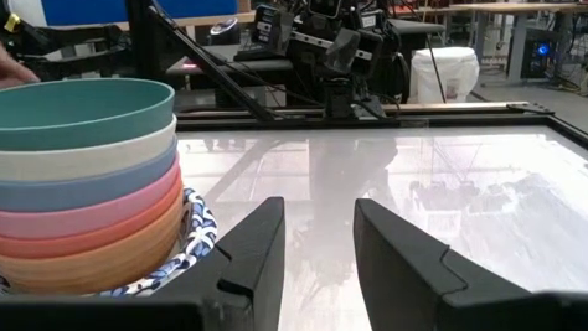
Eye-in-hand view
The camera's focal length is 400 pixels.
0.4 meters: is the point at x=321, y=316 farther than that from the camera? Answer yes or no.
No
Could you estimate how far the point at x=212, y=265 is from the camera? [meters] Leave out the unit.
0.067
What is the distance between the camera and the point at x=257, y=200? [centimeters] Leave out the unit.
51.9
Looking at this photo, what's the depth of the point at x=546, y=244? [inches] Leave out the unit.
16.4
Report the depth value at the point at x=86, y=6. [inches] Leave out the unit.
83.9
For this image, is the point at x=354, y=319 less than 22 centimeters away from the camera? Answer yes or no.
No
